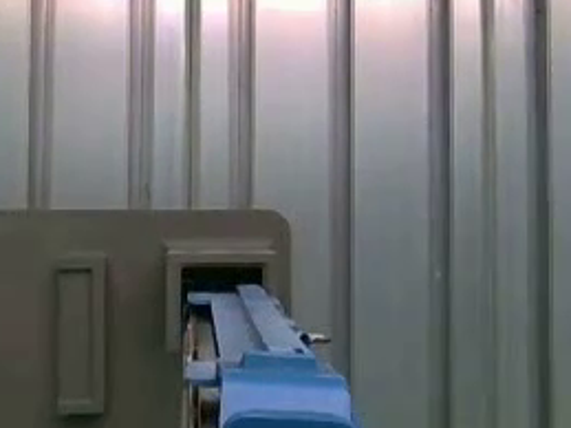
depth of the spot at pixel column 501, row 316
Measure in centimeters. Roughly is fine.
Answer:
Maybe 36cm.
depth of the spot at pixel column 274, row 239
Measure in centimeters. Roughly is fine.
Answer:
Maybe 34cm.
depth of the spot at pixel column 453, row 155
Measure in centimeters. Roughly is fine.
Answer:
Maybe 35cm.
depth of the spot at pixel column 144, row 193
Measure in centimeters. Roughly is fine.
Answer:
Maybe 34cm.
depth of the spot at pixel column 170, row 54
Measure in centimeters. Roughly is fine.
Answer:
Maybe 34cm.
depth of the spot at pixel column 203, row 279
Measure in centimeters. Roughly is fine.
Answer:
Maybe 31cm.
